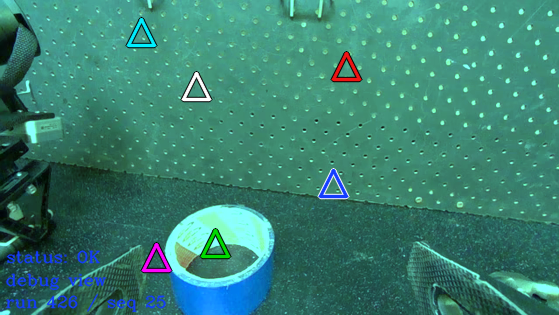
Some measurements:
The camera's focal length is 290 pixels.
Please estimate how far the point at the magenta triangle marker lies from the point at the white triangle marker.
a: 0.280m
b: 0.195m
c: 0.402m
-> b
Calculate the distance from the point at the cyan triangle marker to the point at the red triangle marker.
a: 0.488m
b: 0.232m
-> b
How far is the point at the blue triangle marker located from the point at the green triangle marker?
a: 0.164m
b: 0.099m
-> a
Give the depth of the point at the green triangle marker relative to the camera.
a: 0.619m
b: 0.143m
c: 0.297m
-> c
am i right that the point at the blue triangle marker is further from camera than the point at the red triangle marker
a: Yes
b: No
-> a
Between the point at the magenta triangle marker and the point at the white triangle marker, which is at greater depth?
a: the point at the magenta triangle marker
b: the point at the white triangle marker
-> b
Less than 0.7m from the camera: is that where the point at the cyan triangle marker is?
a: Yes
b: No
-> a
